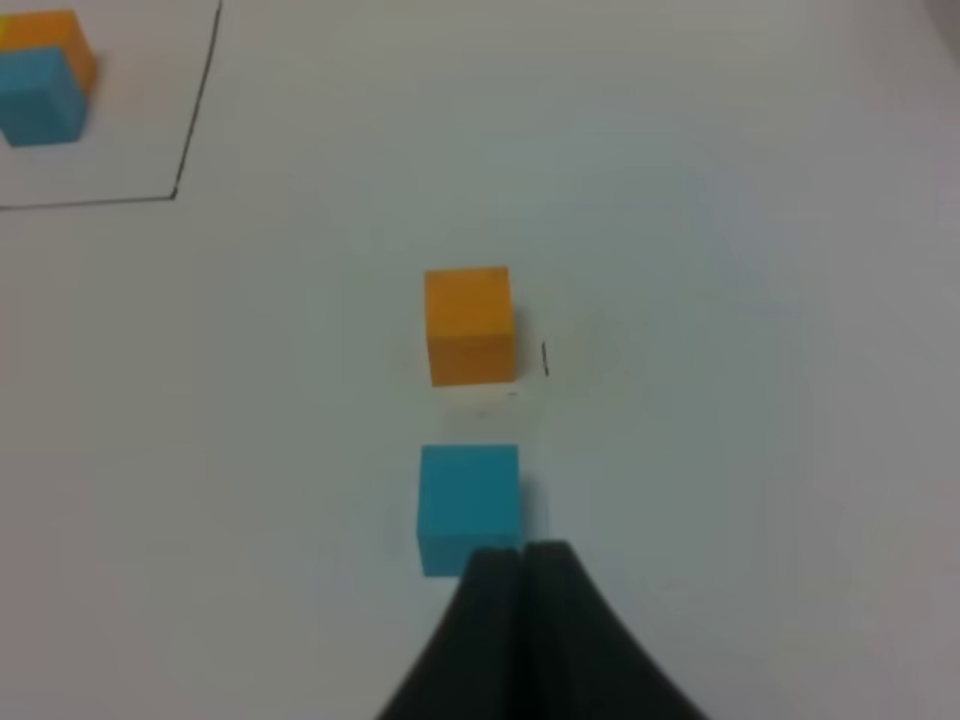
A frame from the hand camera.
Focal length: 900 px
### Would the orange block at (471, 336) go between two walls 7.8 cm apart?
Yes

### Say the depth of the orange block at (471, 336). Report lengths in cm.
It's about 40.4 cm away.

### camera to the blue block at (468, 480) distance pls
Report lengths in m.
Close to 0.364 m.

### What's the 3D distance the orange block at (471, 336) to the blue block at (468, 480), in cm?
Around 7.2 cm.

